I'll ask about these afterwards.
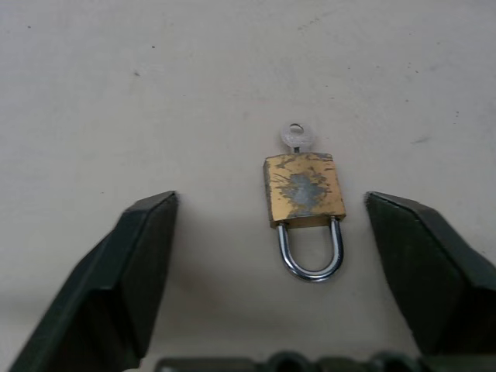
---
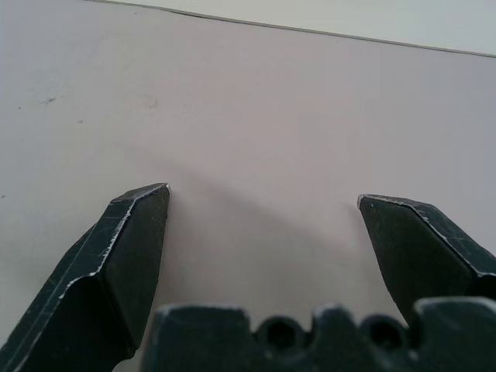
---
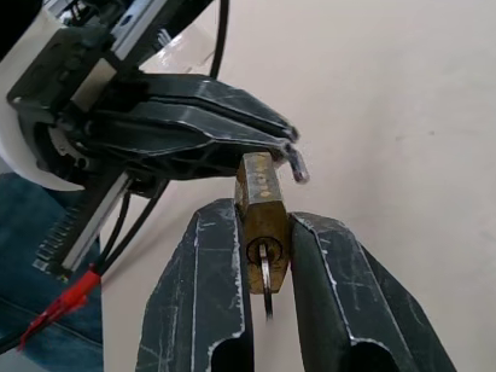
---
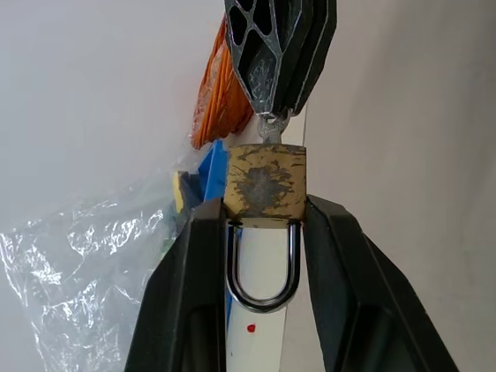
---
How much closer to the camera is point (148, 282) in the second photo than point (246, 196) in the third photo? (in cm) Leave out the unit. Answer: 3
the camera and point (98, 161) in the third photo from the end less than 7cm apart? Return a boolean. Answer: False
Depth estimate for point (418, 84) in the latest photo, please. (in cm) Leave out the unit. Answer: 20
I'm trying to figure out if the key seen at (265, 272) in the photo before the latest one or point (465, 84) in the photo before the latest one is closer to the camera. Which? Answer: key seen at (265, 272) in the photo before the latest one
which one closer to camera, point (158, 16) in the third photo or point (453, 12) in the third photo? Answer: point (158, 16) in the third photo
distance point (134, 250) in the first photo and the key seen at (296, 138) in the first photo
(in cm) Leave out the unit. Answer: 7
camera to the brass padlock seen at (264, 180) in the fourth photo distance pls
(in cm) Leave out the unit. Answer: 10
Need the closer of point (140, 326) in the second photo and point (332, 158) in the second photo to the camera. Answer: point (140, 326) in the second photo
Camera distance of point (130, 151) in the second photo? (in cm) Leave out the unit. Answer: 12
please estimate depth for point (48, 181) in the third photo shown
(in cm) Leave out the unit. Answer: 18
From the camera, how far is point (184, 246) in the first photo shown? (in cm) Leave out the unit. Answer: 10
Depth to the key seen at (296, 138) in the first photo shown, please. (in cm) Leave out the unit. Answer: 12
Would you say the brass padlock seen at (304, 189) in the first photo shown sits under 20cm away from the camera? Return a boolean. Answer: True
